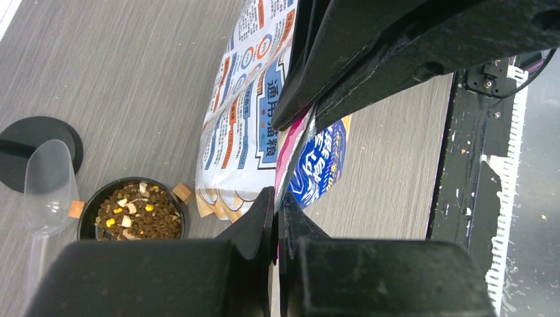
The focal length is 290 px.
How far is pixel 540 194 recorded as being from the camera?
0.47 metres

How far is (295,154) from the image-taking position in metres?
0.12

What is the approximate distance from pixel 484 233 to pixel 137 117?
0.57 metres

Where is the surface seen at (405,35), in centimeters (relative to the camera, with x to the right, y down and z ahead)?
(3.6, -3.6, 8.2)

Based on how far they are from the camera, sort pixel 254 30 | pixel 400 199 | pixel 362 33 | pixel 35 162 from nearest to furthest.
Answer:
pixel 362 33 < pixel 254 30 < pixel 35 162 < pixel 400 199

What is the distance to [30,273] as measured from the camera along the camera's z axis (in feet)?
1.23

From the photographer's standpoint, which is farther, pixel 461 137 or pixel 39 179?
pixel 461 137

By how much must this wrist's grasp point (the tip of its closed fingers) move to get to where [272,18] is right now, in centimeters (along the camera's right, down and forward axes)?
(-0.4, -14.5, 10.8)

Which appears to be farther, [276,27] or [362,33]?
[276,27]

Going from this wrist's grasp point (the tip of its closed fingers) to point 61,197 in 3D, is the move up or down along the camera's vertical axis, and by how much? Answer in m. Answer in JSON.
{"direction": "down", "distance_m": 0.032}

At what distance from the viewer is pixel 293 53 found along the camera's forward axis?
0.454ft

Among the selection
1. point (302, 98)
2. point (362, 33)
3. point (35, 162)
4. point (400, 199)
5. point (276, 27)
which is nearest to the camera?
point (362, 33)

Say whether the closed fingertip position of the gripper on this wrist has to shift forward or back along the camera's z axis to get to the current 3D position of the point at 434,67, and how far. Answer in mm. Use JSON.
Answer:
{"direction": "back", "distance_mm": 62}

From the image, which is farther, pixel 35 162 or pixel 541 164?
pixel 541 164

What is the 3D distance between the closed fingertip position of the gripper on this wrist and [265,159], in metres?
0.04

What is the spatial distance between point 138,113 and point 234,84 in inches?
8.65

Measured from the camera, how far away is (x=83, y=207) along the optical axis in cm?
35.7

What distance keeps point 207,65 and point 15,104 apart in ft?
0.93

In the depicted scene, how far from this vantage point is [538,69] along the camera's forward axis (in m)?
0.50

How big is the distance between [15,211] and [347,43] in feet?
1.64

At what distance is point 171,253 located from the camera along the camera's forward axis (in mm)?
33

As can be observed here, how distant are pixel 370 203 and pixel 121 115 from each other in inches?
15.77

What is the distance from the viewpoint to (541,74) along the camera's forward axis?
511mm

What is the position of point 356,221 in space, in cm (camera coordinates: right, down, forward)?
(11.7, 9.5, 43.5)

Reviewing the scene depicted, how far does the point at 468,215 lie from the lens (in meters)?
0.45

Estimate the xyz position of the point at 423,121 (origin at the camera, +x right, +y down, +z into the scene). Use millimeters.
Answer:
(240, -62, 475)

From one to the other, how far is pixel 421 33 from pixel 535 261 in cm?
56.1
